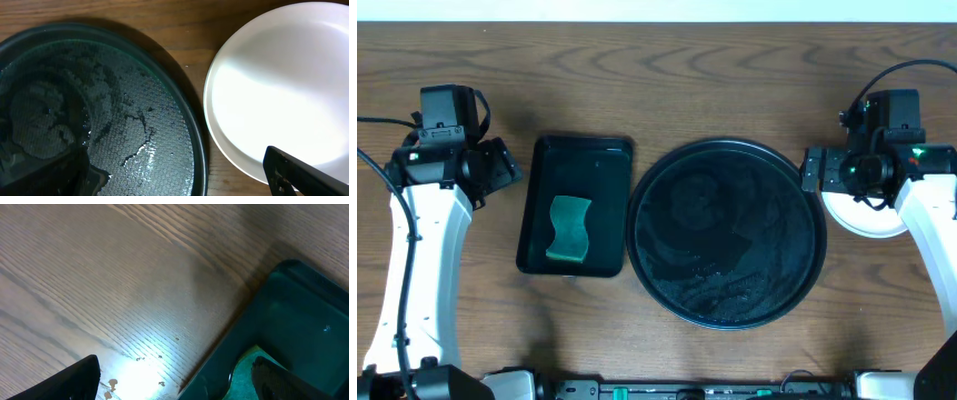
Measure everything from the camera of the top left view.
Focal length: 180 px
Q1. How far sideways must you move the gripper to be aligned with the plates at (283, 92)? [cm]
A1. right 12.5 cm

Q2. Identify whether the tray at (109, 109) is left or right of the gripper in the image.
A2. left

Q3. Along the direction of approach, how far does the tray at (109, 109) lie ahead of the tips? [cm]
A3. about 13.2 cm

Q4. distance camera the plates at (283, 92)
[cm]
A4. about 20.0 cm

